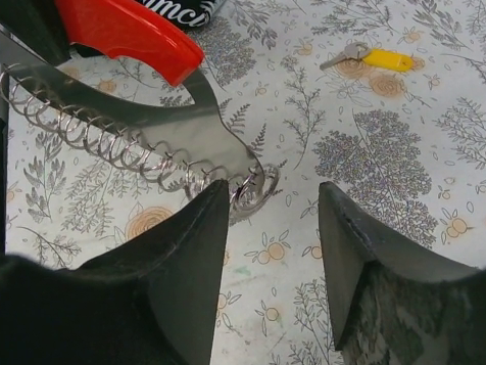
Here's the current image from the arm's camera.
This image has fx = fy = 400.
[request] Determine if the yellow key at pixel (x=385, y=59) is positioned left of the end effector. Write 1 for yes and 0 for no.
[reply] 0
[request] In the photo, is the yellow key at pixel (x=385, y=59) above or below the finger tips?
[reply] above
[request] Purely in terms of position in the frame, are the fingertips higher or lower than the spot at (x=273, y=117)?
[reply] lower
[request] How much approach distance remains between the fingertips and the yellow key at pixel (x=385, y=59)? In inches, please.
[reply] 8.7 in
